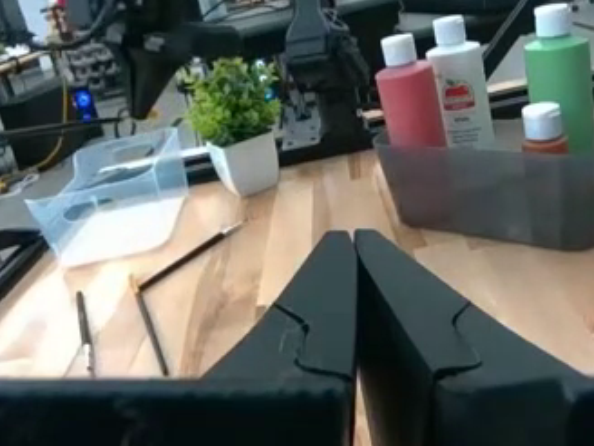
In this photo, which edge of the white bottle @ (x=457, y=57) faces toward the green bottle @ (x=556, y=53): right or left?
Answer: Right
If a robot told to pick up whichever of the white bottle @ (x=457, y=57) or the green bottle @ (x=556, y=53) is on the left grabbed the wrong one, which did it grab?
Answer: The green bottle
